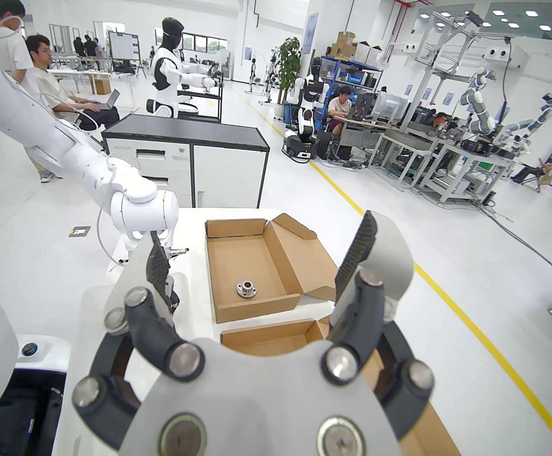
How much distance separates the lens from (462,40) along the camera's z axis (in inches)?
125.58

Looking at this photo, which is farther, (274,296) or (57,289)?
(57,289)

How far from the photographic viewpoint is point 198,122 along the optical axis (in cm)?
119.0

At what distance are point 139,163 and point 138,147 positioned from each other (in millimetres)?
78

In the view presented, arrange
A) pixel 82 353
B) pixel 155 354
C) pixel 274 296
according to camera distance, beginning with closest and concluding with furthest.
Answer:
1. pixel 155 354
2. pixel 82 353
3. pixel 274 296

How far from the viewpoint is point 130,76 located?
433.3 cm

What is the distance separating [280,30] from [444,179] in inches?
224.42

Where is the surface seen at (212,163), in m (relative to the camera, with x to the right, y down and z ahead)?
(-0.257, -0.278, 1.011)

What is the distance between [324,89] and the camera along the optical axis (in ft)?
11.060

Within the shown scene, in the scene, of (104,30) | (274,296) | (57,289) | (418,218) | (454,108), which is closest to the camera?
(274,296)

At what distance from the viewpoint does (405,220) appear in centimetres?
255.3

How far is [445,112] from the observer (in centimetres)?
412.6

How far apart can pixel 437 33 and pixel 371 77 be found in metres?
1.179

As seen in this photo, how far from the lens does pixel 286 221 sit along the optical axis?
0.781m

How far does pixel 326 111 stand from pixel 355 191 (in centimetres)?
175.7

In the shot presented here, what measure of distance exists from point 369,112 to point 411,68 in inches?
74.86

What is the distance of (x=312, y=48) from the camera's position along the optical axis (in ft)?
12.622

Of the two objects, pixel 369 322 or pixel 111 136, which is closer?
pixel 369 322

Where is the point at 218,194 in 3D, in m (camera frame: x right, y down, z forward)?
(-0.256, -0.139, 1.128)

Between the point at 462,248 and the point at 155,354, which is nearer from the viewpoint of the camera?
the point at 155,354

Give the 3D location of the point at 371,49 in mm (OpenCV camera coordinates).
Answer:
(1912, -3060, 3496)

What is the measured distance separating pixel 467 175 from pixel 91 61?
25.320 feet

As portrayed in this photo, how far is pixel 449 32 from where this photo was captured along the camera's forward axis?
300.6 centimetres
